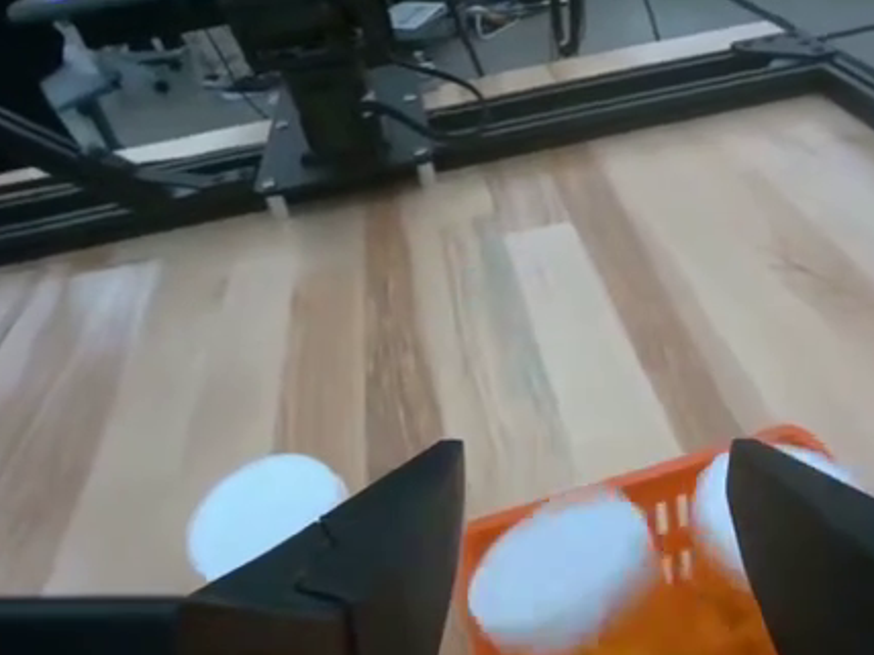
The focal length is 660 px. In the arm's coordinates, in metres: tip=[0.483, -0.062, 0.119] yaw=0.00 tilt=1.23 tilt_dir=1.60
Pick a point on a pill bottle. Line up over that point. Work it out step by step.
Pill bottle: at (576, 605)
Where the gripper would land: (605, 604)
Gap right in the image ≈ -0.006 m
Gap up in the image ≈ 0.000 m
Image right, in the arm's axes = (cos(yaw), sin(yaw)) = (cos(0.00), sin(0.00)) = (1.000, 0.000)
Image up, in the arm's axes = (-sin(yaw), cos(yaw)) = (0.000, 1.000)
Move = gap right * image right + gap up * image up = -0.006 * (1.000, 0.000) + 0.000 * (0.000, 1.000) = (-0.006, 0.000) m
Target = tip + move = (0.483, -0.062) + (-0.006, 0.000) = (0.477, -0.062) m
Length of the move = sqrt((-0.006)^2 + 0.000^2) = 0.006 m
Lined up already (within 0.02 m)? 0.006 < 0.02, so yes
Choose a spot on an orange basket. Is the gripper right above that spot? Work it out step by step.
Orange basket: at (658, 486)
Where the gripper would land: (605, 604)
Gap right in the image ≈ 0.019 m
Gap up in the image ≈ 0.052 m
Image right, in the arm's axes = (cos(yaw), sin(yaw)) = (cos(0.00), sin(0.00)) = (1.000, 0.000)
Image up, in the arm's axes = (-sin(yaw), cos(yaw)) = (0.000, 1.000)
Move = gap right * image right + gap up * image up = 0.019 * (1.000, 0.000) + 0.052 * (0.000, 1.000) = (0.019, 0.052) m
Target = tip + move = (0.483, -0.062) + (0.019, 0.052) = (0.502, -0.010) m
Length of the move = sqrt(0.019^2 + 0.052^2) = 0.055 m
Lined up (within 0.02 m)? 0.055 >= 0.02, so no
